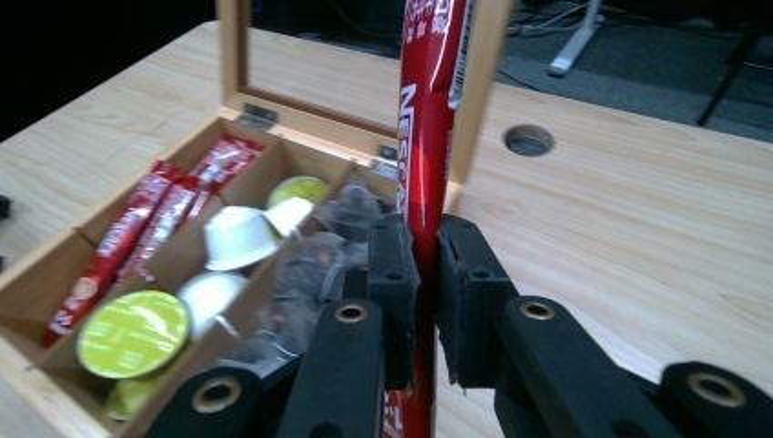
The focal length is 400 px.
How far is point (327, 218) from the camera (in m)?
0.25
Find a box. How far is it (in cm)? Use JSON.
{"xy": [329, 145], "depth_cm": 30.0}
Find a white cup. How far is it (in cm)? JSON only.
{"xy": [239, 241], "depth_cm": 25.9}
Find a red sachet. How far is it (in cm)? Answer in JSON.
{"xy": [119, 241], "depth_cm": 27.8}
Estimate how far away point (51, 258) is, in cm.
26.0
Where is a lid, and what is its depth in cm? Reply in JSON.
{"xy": [345, 115], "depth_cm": 30.0}
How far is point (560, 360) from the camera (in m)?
0.06
